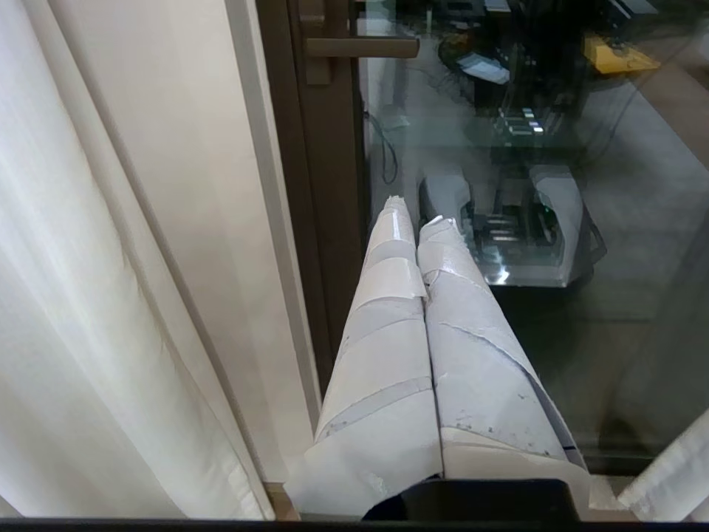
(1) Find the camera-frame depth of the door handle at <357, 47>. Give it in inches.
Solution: 20.6 inches
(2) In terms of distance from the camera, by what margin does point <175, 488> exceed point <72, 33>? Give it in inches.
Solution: 12.0 inches
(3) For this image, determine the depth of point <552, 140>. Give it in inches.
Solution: 23.3 inches
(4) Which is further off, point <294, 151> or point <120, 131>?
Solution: point <294, 151>
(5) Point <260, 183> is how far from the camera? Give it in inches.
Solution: 21.3 inches
